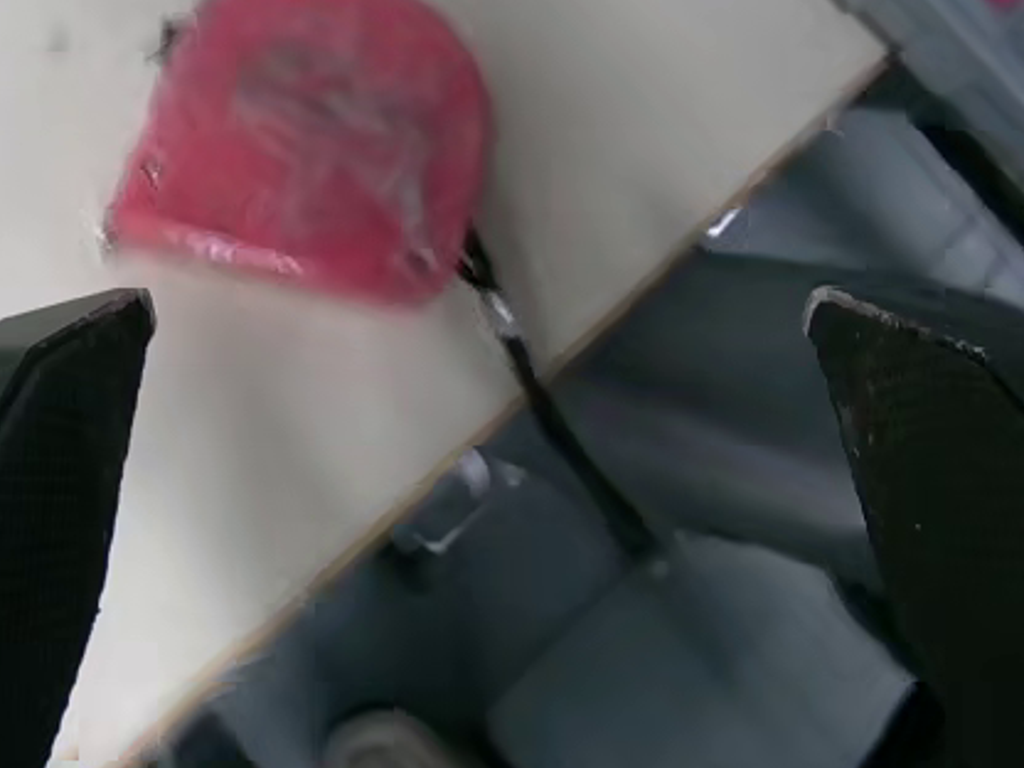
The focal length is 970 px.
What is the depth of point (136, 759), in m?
0.150
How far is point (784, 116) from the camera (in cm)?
19.7
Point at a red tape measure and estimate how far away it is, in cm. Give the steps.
Position in the image: (311, 139)
Endpoints: (154, 92), (483, 166)
Apparent span = √((483 − 154)² + (166 − 92)²) = 337 px
Physical span ≈ 5.7 cm
Depth = focal length × physical span / apparent span = 970 × 5.7 / 337 = 16.4 cm
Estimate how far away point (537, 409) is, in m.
0.177
